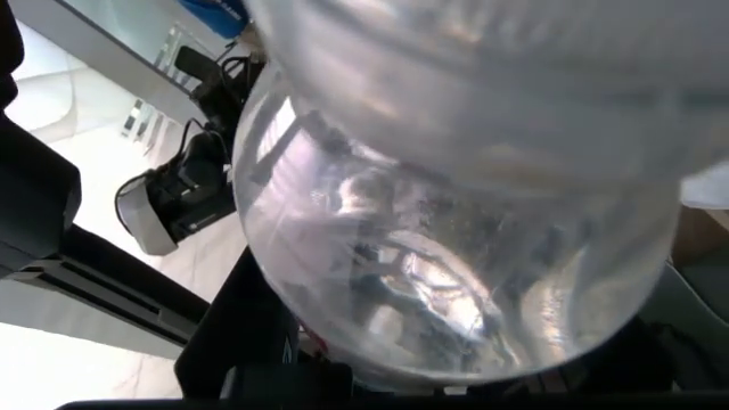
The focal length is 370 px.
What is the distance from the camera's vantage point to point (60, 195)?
251 mm
